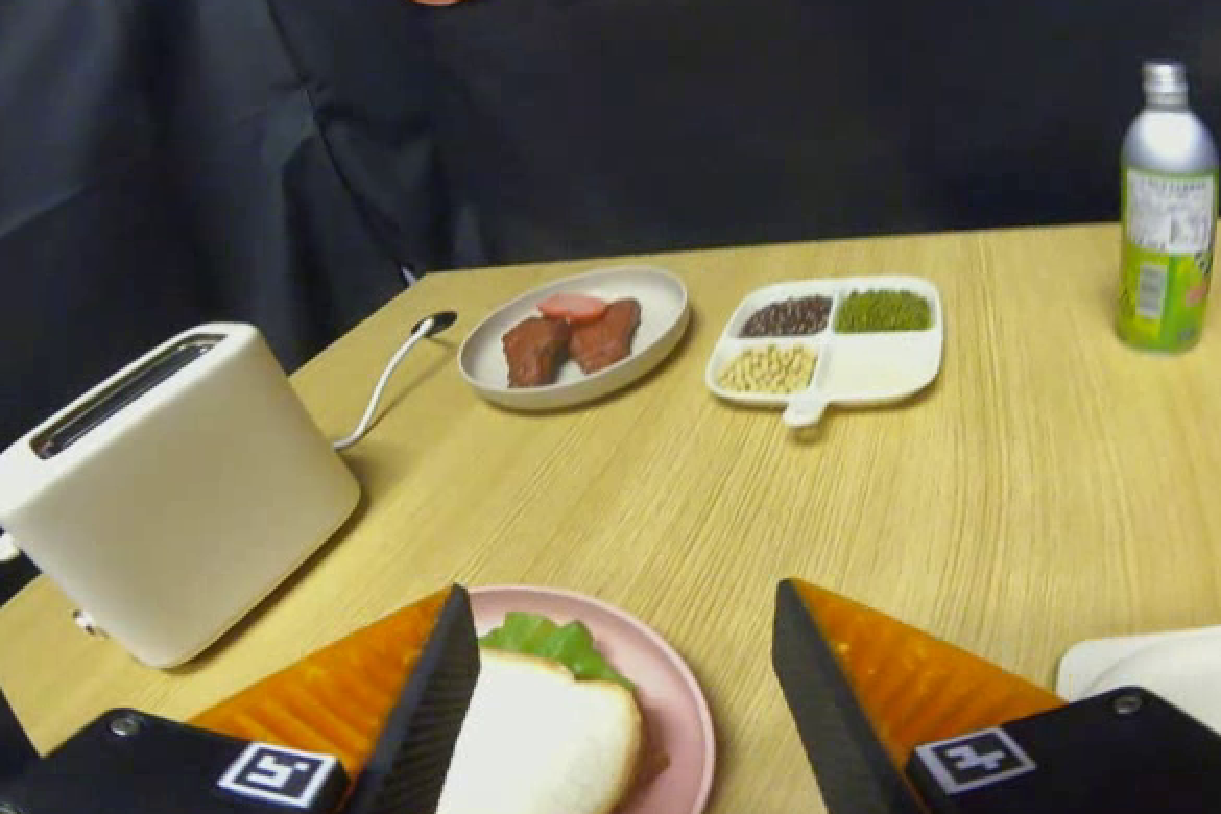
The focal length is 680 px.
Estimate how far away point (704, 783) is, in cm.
18.0
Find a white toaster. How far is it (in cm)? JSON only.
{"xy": [170, 495], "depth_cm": 30.9}
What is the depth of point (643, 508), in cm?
36.8
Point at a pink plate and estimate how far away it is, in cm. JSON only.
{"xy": [671, 689], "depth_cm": 22.7}
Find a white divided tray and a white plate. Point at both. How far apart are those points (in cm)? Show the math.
White divided tray: pixel (875, 366), depth ≈ 40.8 cm
White plate: pixel (652, 286), depth ≈ 61.4 cm
Offset across the image ≈ 14.8 cm
Depth offset = 61.4 - 40.8 = 20.6 cm
Total distance = √(offset across the image² + depth offset²) = √(14.8² + 20.6²) = 25.4 cm
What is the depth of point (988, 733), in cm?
6.5
